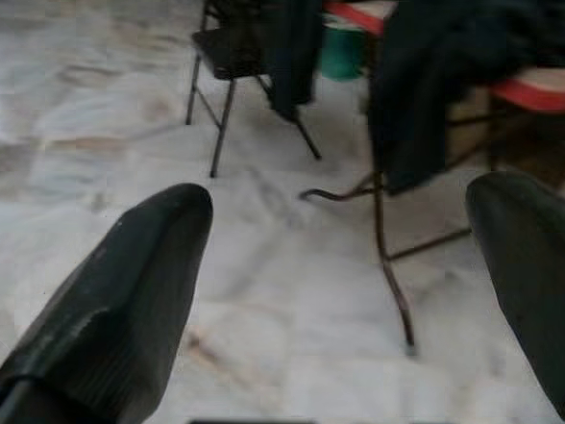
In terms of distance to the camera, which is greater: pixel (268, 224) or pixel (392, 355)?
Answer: Pixel (268, 224)
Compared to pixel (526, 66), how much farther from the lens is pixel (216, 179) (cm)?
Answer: About 86.6cm
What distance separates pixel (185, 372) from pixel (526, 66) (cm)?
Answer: About 81.1cm
